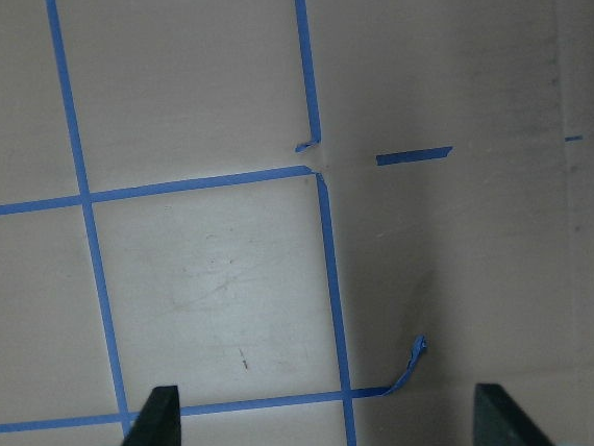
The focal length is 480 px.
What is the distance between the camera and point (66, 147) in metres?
0.488

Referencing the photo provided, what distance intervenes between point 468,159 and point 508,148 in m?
0.039

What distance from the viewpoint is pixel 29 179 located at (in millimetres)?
495

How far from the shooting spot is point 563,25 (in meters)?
0.454

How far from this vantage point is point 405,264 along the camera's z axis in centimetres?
49.4

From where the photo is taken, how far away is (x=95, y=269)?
0.506m

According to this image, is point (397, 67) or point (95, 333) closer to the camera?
point (397, 67)

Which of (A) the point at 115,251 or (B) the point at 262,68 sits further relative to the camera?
(A) the point at 115,251

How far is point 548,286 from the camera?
0.491m

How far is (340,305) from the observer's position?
503 mm

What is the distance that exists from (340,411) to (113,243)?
0.299 meters

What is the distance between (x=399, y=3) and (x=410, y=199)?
0.619 ft

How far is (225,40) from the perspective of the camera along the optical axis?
0.467 m

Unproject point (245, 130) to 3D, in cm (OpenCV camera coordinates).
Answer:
(-5.2, -9.2, 48.0)

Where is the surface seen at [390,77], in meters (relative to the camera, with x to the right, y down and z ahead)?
(0.091, -0.142, 0.467)

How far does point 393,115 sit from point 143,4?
267 millimetres

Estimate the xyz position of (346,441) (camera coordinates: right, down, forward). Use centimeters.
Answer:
(5.3, 23.6, 52.4)

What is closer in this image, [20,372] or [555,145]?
[555,145]

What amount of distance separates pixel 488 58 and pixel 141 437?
1.511 ft

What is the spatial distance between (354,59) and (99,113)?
26.0 centimetres

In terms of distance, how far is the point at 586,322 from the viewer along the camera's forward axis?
49.6 cm
